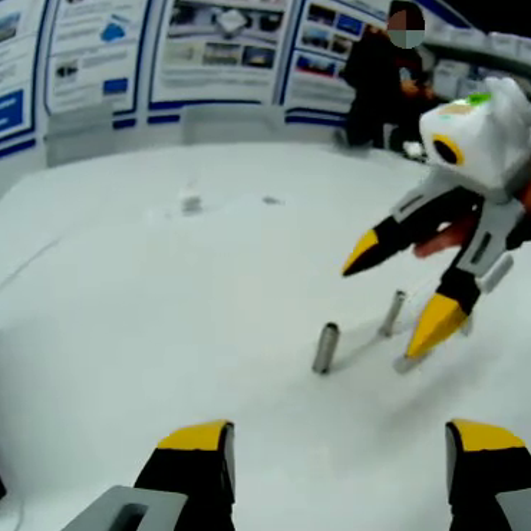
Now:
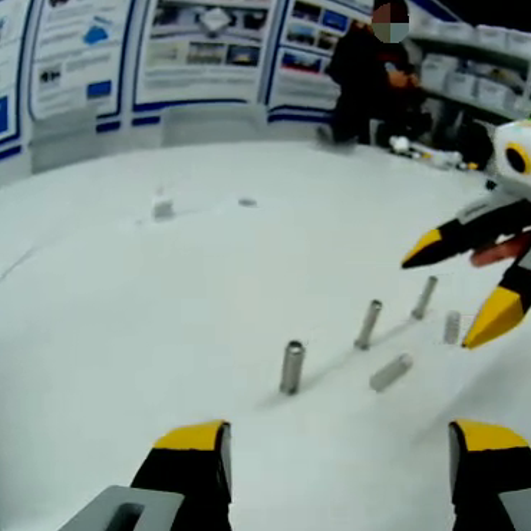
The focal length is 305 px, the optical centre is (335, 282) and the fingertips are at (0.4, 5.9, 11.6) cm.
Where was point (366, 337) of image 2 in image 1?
[390, 326]
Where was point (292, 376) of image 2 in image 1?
[325, 356]
